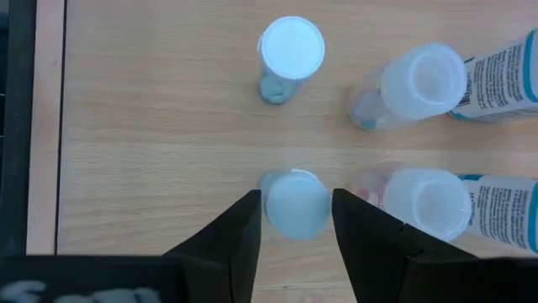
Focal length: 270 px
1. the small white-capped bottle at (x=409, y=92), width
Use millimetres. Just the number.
30
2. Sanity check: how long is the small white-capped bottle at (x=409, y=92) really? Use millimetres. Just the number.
62
